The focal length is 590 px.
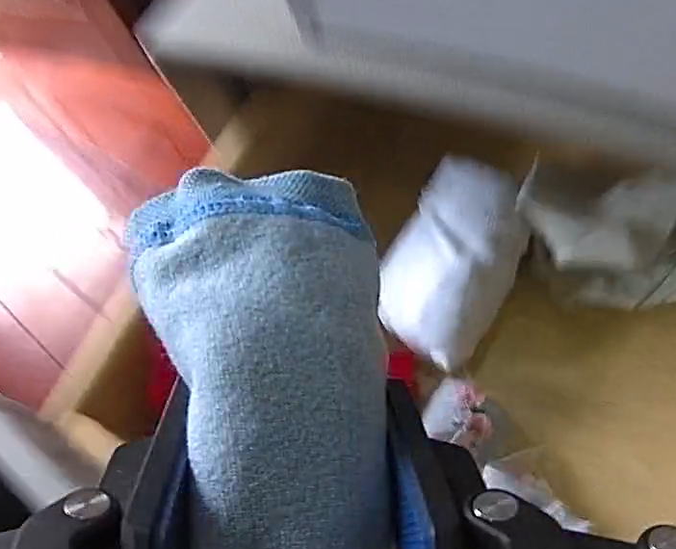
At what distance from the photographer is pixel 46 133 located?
1178mm

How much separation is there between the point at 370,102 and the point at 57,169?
3.147 feet

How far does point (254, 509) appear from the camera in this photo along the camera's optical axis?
86 millimetres

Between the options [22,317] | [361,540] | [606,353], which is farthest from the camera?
[22,317]

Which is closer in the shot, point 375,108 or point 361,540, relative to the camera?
point 361,540

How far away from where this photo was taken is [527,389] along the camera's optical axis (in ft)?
0.903

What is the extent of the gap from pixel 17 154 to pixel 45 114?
0.392ft

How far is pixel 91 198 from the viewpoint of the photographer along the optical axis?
1.037 m

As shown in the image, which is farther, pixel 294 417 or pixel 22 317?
pixel 22 317

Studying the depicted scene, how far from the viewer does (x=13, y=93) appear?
4.276ft

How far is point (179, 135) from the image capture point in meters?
1.050

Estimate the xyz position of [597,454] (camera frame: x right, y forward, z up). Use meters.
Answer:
(0.123, 0.252, -0.086)

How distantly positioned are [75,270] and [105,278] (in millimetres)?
76

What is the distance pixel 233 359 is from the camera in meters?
0.094

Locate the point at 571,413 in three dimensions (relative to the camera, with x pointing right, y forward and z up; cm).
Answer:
(11.3, 26.4, -6.8)

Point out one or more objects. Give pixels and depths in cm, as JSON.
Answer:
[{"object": "light blue roll", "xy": [276, 398], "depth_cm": 9.2}]

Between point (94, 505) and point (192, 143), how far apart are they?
101.3 centimetres

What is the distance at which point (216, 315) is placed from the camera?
0.099 m
